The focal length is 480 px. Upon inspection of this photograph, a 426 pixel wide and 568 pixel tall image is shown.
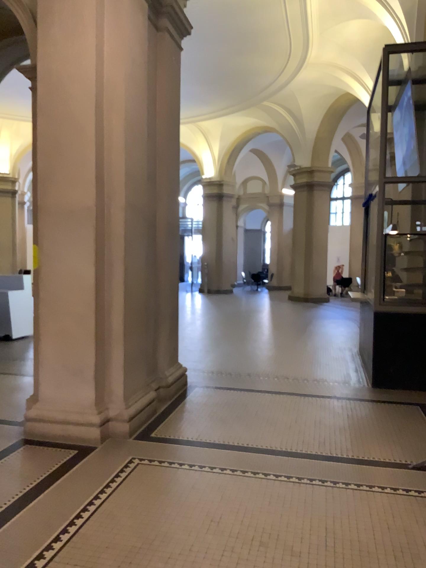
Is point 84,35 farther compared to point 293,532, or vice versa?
point 84,35

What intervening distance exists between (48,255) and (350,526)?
305 centimetres

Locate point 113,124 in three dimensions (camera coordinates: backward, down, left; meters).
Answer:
(-4.10, -1.32, 0.85)

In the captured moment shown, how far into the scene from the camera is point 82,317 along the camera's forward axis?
4.03 metres

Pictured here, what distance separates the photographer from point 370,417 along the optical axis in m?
4.63

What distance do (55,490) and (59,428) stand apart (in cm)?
91

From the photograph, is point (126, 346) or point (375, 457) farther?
point (126, 346)

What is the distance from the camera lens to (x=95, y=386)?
4.14m

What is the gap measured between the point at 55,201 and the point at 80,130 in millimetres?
627

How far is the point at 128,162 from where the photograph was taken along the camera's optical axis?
165 inches

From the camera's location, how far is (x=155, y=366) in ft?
16.2

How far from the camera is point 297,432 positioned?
4.23 m

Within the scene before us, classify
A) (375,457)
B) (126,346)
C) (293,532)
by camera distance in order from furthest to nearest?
(126,346) → (375,457) → (293,532)

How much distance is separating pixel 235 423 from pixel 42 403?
1721 millimetres

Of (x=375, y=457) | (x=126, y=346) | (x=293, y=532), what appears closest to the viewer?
(x=293, y=532)

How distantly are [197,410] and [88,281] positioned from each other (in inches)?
67.5

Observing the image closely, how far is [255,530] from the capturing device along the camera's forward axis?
2.73 meters

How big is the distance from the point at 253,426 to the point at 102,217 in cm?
230

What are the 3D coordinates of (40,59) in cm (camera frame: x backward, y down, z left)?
(-405, -185, 146)

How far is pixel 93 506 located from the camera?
2.95 m

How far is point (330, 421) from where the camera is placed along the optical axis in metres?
4.49

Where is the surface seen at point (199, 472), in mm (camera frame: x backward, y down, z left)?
(-3441, 1407, 90)
